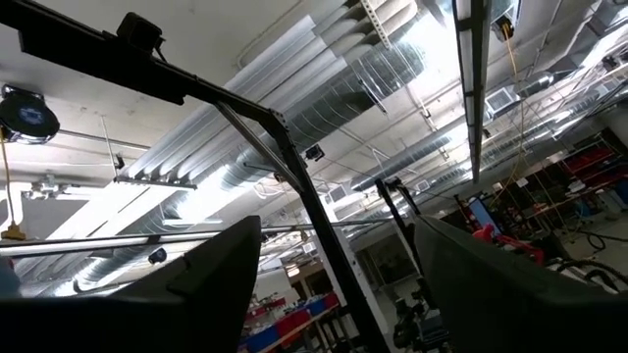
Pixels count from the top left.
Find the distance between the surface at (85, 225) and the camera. approx. 2689 mm
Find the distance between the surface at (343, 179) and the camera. approx. 5351 mm
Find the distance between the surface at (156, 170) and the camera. approx. 2428 mm
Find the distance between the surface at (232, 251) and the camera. approx. 79 mm
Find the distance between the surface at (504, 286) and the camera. approx. 65 mm
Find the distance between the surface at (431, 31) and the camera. approx. 2300 mm
